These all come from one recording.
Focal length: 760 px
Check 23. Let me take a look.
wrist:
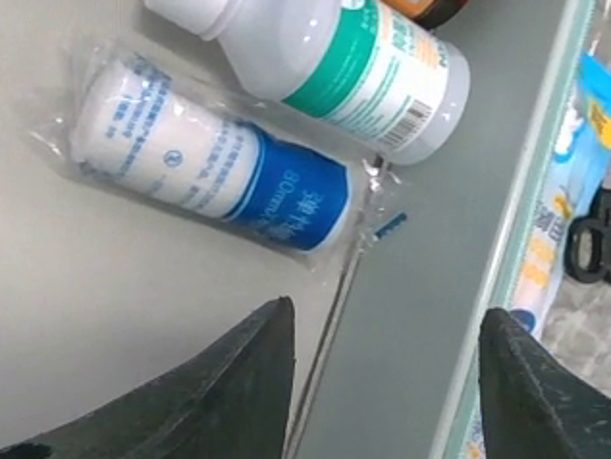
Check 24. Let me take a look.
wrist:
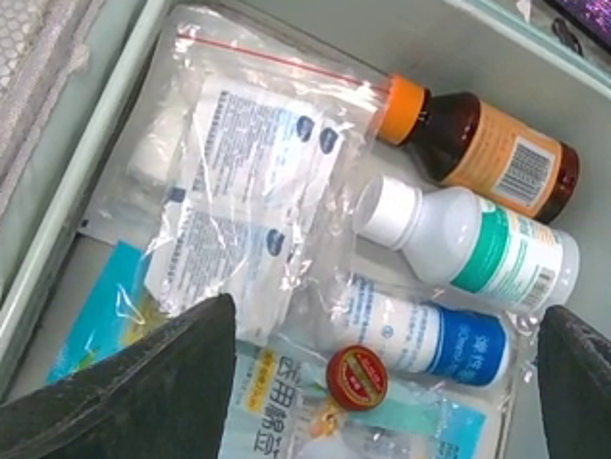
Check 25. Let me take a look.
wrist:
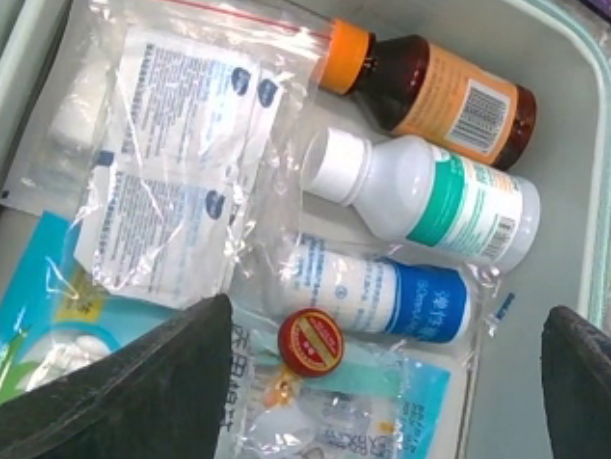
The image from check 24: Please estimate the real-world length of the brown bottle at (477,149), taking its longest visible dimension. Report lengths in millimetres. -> 97
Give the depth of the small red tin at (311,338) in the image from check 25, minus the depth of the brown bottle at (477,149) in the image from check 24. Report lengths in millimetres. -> -60
